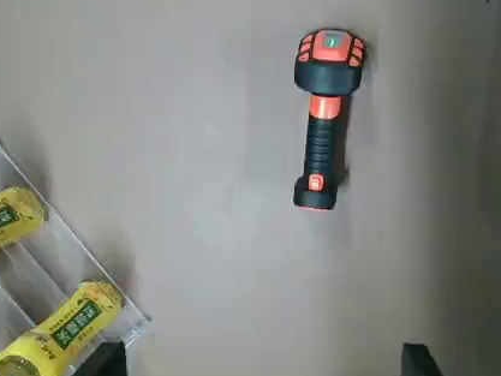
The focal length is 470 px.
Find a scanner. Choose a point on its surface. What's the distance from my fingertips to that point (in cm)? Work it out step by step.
Where the fingertips would meet: pixel (266, 350), depth ≈ 15.6 cm
Scanner: pixel (321, 120), depth ≈ 48.7 cm
Forward = object depth - fingertip depth = 48.7 - 15.6 = 33.1 cm
Right of the fingertips ≈ 3.9 cm
Down from the fingertips ≈ -13.2 cm
Distance = √(forward² + right² + down²) = √(33.1² + 3.9² + (-13.2)²) = 35.8 cm
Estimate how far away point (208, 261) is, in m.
0.616
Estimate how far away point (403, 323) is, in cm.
61.2
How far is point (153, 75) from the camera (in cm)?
56.1
